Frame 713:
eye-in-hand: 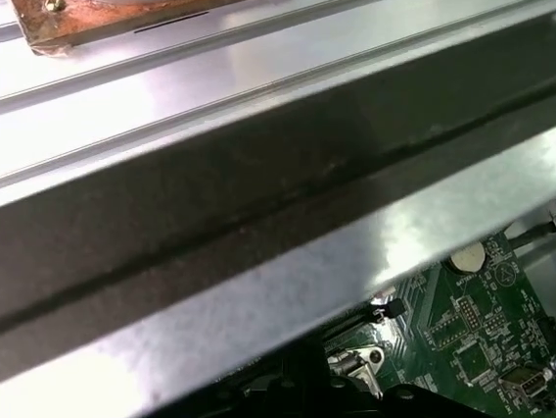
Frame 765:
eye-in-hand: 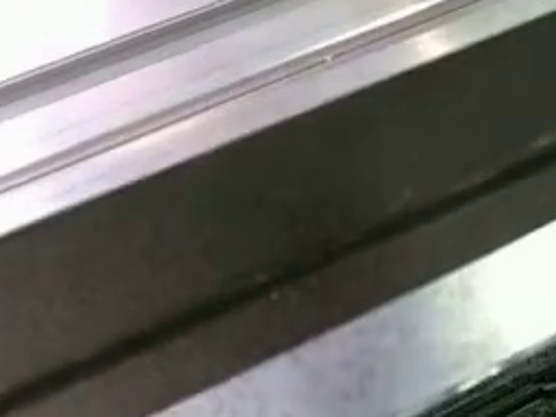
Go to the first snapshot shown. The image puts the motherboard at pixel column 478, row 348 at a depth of 7.5 inches.
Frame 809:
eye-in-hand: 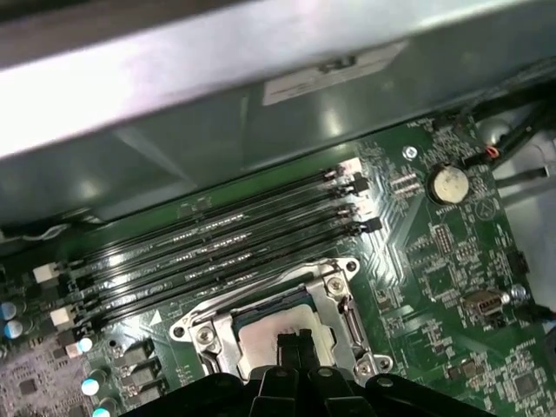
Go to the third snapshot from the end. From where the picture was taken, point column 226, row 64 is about 8.7 inches away.
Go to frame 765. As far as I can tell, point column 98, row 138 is 8.7 inches from the camera.
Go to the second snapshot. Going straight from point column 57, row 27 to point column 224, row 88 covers 1.8 inches.
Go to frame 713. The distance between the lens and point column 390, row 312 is 6.7 inches.
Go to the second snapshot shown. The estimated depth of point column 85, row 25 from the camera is 9.0 inches.
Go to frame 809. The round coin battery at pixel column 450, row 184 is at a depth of 7.2 inches.
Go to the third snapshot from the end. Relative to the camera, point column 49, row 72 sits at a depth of 8.0 inches.
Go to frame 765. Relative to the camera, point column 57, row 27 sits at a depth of 9.0 inches.
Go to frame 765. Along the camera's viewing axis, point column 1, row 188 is 8.6 inches out.
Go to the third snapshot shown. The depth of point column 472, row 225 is 7.6 inches.
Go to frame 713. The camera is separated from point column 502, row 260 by 8.0 inches.
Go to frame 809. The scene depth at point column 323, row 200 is 7.0 inches.
